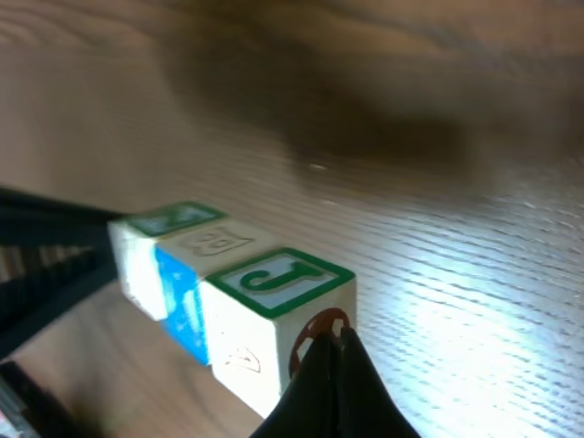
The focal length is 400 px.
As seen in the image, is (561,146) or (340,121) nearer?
(561,146)

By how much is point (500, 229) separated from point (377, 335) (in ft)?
0.250

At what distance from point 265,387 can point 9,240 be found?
92mm

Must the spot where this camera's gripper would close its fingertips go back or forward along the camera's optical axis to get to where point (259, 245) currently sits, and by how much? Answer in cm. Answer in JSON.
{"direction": "forward", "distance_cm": 3.5}

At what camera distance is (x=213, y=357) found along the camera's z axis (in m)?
0.114

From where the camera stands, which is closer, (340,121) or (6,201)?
(6,201)

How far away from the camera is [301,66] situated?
0.186 metres

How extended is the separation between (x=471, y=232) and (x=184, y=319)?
0.109 m

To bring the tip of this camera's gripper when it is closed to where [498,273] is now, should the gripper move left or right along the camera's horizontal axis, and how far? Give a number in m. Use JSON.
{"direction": "right", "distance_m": 0.071}

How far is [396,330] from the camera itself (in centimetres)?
17.8

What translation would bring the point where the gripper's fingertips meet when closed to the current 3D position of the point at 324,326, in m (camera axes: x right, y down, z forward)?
(0.000, -0.007, 0.006)

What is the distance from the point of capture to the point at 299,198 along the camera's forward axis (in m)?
0.199

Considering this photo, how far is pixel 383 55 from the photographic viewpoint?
0.524ft

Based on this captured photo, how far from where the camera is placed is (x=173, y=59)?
0.793 feet

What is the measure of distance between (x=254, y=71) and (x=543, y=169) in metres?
0.142

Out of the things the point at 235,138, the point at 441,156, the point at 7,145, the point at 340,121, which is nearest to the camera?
the point at 441,156

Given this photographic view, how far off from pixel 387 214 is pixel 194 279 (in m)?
0.092

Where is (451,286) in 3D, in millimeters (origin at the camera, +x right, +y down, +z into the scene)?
(66, 28, 158)

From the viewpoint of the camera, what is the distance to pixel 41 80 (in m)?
0.352

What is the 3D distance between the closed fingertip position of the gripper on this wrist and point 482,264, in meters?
0.088

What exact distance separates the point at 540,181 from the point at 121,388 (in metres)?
0.368

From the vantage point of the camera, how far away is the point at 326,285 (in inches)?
4.05

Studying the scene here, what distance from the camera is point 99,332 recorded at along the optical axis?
1.203 feet

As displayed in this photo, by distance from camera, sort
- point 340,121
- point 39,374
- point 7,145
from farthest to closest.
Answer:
point 39,374 → point 7,145 → point 340,121

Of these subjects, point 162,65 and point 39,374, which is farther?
point 39,374

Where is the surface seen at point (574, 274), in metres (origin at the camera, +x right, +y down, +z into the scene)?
(0.099, 0.019, 0.129)

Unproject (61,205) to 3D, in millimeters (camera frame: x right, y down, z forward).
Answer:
(-82, -5, 148)
